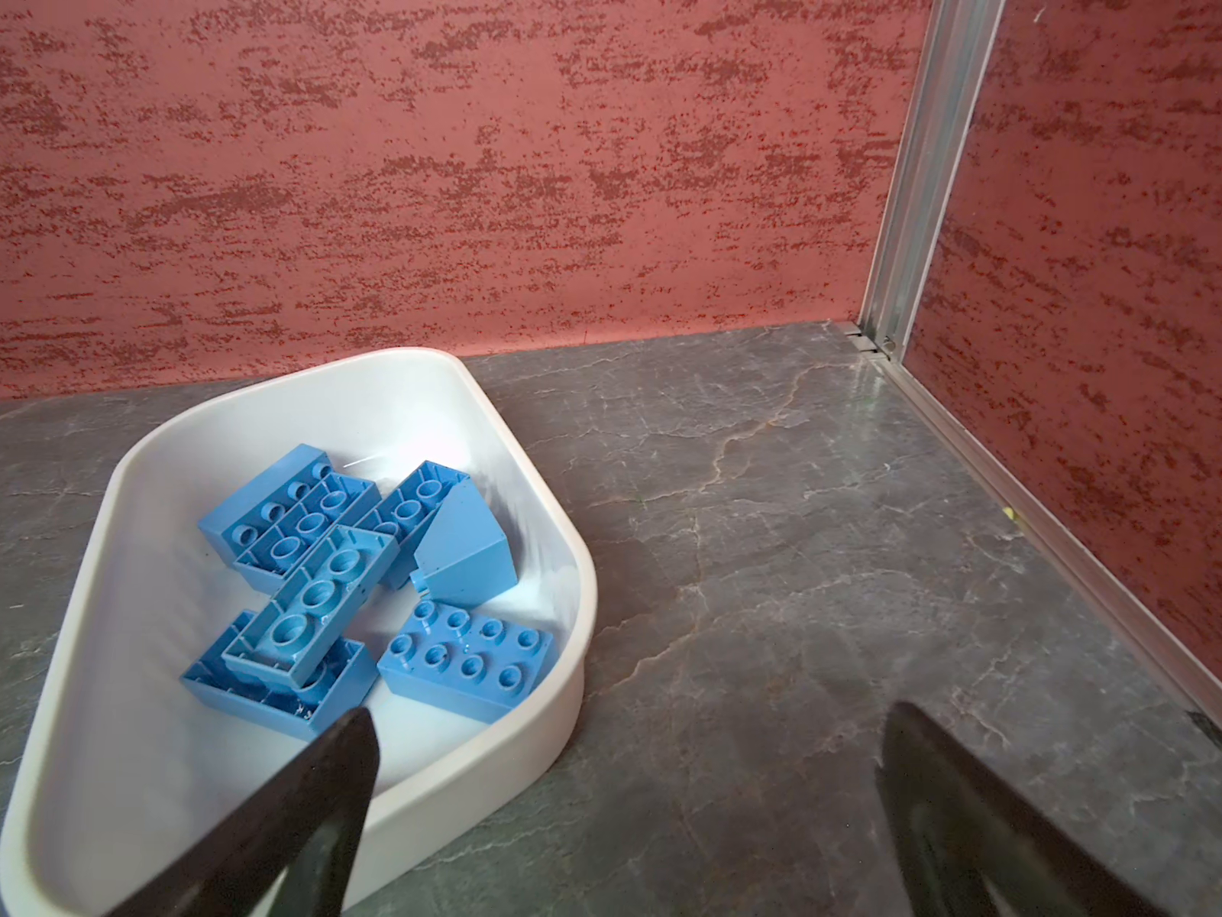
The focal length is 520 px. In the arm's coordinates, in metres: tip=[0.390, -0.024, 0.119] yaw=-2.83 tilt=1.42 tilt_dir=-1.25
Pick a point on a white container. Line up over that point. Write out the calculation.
White container: pixel (133, 714)
Spot straight below the gripper: below the picture
Gap right in the picture ≈ -0.166 m
Gap up in the picture ≈ 0.044 m
Picture right, in the arm's axes = (cos(yaw), sin(yaw)) = (cos(-2.83), sin(-2.83)) = (-0.952, -0.307)
Picture up, in the arm's axes = (-sin(yaw), cos(yaw)) = (0.307, -0.952)
Move = gap right × picture right + gap up × picture up = -0.166 × (-0.952, -0.307) + 0.044 × (0.307, -0.952) = (0.172, 0.009) m
New position = tip + move = (0.390, -0.024) + (0.172, 0.009) = (0.562, -0.015) m
Length of the move = √(0.172² + 0.009²) = 0.172 m
Lined up already (within 0.02 m)? 0.172 ≥ 0.02, so no
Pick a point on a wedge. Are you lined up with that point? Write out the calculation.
Wedge: pixel (466, 547)
Spot straight below the gripper: below the picture
Gap right in the picture ≈ -0.072 m
Gap up in the picture ≈ 0.116 m
Picture right, in the arm's axes = (cos(yaw), sin(yaw)) = (cos(-2.83), sin(-2.83)) = (-0.952, -0.307)
Picture up, in the arm's axes = (-sin(yaw), cos(yaw)) = (0.307, -0.952)
Move = gap right × picture right + gap up × picture up = -0.072 × (-0.952, -0.307) + 0.116 × (0.307, -0.952) = (0.104, -0.088) m
New position = tip + move = (0.390, -0.024) + (0.104, -0.088) = (0.494, -0.112) m
Length of the move = √(0.104² + (-0.088)²) = 0.136 m
Lined up (within 0.02 m)? 0.136 ≥ 0.02, so no
